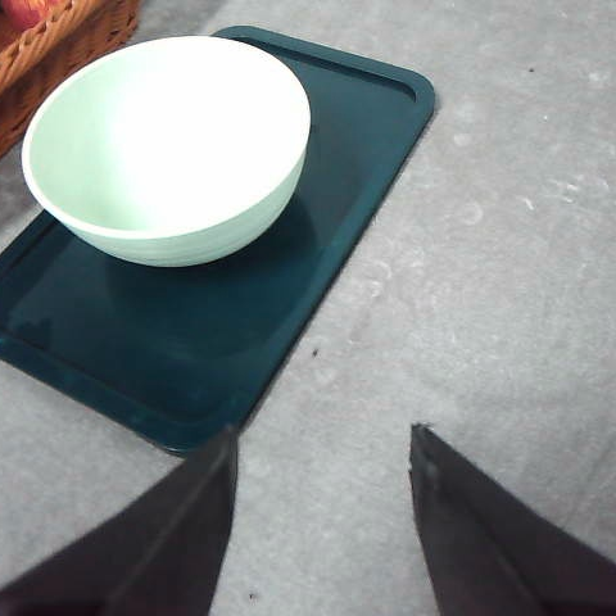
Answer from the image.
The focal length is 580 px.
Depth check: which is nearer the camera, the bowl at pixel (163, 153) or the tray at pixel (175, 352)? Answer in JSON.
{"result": "tray"}

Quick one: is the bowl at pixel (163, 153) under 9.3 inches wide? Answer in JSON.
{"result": true}

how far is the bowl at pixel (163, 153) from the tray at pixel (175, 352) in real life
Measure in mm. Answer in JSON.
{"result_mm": 115}

